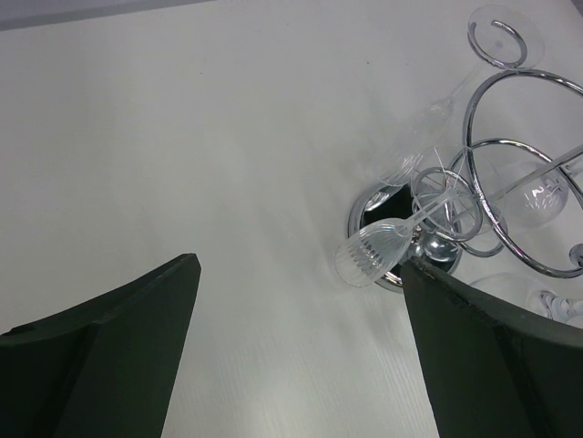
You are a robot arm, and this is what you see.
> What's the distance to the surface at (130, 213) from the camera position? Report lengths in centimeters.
41.6
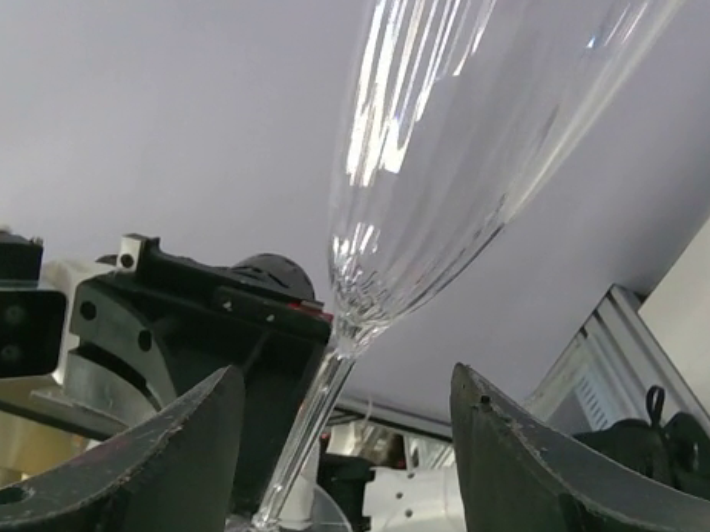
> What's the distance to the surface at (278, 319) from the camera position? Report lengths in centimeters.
23.3
